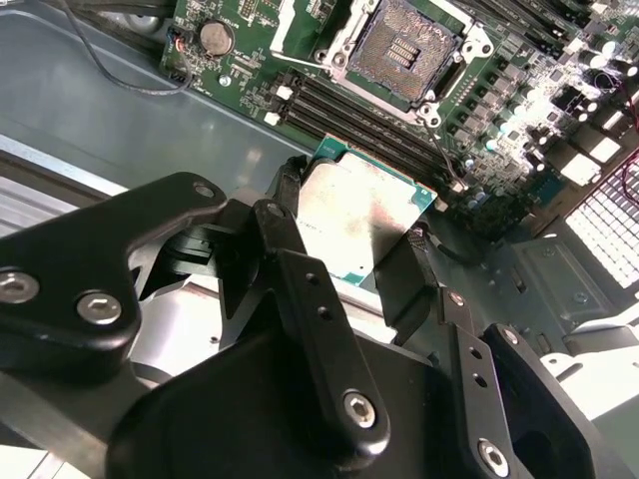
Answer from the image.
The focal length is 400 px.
> Of pixel (x=549, y=149) and the cpu cover @ (x=297, y=22), which lies nearer to the camera? Reply in plain English.
In the depth comparison of pixel (x=549, y=149) and the cpu cover @ (x=297, y=22), the closer one is the cpu cover @ (x=297, y=22).
> If you measured from the camera, would pixel (x=602, y=265) or pixel (x=277, y=296) be closer? Reply in plain English.
Of the two, pixel (x=602, y=265) and pixel (x=277, y=296), the one nearest the camera is pixel (x=277, y=296).
> Measure the straight-line distance from pixel (x=602, y=265) to the cpu cover @ (x=297, y=22). Reply in plain English.
From pixel (x=602, y=265) to the cpu cover @ (x=297, y=22) it is 250 mm.
> Tell me how far it is between pixel (x=499, y=177) and pixel (x=23, y=132). Reply in plain English.
Straight-line distance, pixel (x=499, y=177) to pixel (x=23, y=132): 307 mm.
> Depth of pixel (x=23, y=132) from the viewer? Reply in plain English.
The z-distance from the camera to pixel (x=23, y=132) is 164 mm.
> Please report the distance between the lens and pixel (x=50, y=137). Reply in plain English.
The photo places pixel (x=50, y=137) at a depth of 174 mm.
> Pixel (x=479, y=105) — depth? Reply in plain English.
From the viewpoint of this photo, pixel (x=479, y=105) is 275 mm away.
> How far into the scene is pixel (x=499, y=177), counting from the camera? Reply in plain English.
Pixel (x=499, y=177) sits 313 mm from the camera.
